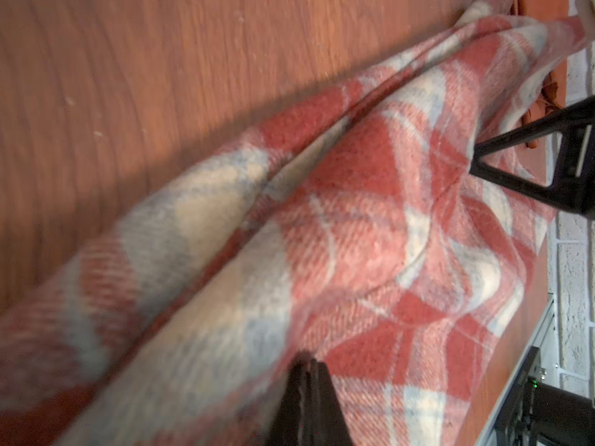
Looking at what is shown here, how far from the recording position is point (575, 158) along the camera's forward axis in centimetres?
14.7

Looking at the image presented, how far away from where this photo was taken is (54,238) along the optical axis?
6.4 centimetres

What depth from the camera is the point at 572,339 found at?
1.564 feet

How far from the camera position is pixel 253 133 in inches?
3.57

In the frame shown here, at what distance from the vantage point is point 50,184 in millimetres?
64

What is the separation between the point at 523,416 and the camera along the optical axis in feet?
0.960

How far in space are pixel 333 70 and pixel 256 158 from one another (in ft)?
0.210

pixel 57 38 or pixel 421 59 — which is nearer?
pixel 57 38

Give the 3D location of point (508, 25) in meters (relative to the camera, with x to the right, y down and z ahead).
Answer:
(0.168, -0.147, 0.191)

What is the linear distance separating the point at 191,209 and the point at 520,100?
259mm

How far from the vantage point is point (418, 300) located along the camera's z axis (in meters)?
0.126

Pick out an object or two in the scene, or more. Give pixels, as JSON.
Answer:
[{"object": "plaid skirt", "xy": [365, 232]}]

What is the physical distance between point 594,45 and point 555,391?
53.8cm

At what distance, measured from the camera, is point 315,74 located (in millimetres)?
112

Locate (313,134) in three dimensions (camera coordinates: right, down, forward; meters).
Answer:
(0.007, -0.033, 0.100)

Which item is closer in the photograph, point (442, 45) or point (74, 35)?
point (74, 35)

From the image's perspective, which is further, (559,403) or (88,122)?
(559,403)

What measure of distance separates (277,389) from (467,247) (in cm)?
15.7
